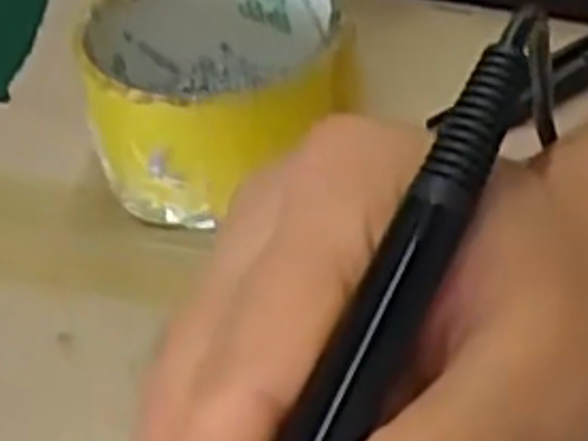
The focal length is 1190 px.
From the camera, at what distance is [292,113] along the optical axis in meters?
0.34

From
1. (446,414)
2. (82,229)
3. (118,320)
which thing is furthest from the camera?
(82,229)

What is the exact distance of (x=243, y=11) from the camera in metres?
0.40

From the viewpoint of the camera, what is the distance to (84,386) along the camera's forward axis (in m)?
0.32

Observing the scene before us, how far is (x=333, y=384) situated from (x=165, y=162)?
6.14 inches

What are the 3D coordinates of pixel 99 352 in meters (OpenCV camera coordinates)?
(-0.054, 0.037, 0.329)

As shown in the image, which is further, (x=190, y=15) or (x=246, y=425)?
(x=190, y=15)

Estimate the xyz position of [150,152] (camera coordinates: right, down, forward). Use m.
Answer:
(-0.042, -0.020, 0.349)

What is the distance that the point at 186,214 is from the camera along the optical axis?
14.16 inches

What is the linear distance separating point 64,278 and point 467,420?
188 mm

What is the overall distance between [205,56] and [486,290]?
0.23 m

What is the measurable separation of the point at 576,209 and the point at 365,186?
1.92 inches

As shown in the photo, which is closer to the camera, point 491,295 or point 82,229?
point 491,295

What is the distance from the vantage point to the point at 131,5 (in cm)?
38.8

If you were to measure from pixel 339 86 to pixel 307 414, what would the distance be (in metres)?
0.15

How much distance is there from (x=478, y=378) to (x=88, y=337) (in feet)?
0.53

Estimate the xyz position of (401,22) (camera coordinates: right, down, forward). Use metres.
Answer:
(0.041, -0.075, 0.450)

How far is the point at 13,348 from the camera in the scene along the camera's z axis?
13.32 inches

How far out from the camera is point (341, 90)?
1.108 feet

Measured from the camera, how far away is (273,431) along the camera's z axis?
19.9 cm

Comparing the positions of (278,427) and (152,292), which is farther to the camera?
(152,292)

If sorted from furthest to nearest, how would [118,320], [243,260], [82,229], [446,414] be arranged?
[82,229], [118,320], [243,260], [446,414]

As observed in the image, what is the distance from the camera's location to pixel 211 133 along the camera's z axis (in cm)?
33.6
